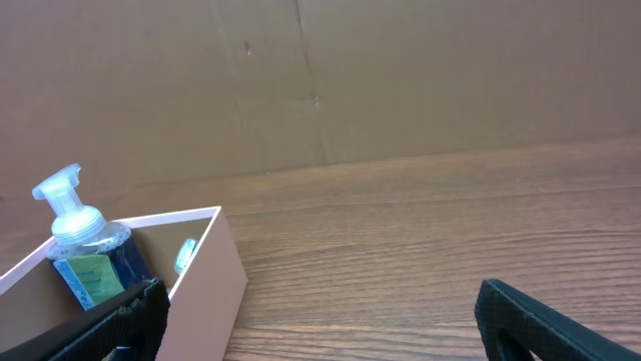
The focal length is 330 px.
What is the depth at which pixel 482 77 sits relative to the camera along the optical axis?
0.539m

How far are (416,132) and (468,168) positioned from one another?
0.376 feet

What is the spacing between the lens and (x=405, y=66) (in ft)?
1.793

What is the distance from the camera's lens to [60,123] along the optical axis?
67.6cm

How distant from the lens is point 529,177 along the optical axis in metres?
0.473

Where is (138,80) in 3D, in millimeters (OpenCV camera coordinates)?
(-339, -186, 612)

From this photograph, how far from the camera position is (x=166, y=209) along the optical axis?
1.962ft

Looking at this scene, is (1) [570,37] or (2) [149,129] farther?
(2) [149,129]

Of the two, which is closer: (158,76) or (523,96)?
(523,96)

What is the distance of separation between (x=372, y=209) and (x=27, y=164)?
790 millimetres

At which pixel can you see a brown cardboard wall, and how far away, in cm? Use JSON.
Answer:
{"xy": [401, 80], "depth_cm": 55.7}

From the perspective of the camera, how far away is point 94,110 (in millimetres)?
652

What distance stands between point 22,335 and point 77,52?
1.702 feet

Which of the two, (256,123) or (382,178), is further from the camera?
(256,123)

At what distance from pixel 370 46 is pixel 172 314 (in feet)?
1.582

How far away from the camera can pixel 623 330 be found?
253 millimetres

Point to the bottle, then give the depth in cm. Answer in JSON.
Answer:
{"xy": [75, 236], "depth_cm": 30.8}

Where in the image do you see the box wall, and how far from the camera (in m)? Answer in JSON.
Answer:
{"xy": [211, 292], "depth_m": 0.285}

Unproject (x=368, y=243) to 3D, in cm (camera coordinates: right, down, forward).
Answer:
(6.3, 8.0, 40.7)

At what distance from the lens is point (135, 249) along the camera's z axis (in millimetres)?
341
